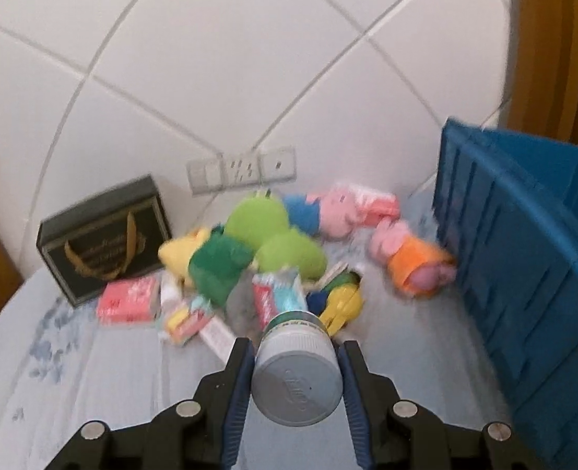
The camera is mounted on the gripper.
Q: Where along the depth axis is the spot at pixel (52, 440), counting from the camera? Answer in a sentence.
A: The estimated depth of the spot at pixel (52, 440) from the camera is 33.9 centimetres.
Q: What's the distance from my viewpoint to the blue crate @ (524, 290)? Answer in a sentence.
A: The distance from the camera to the blue crate @ (524, 290) is 30.3 centimetres.
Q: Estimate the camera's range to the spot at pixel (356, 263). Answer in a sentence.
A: The scene depth at the spot at pixel (356, 263) is 65.6 centimetres.
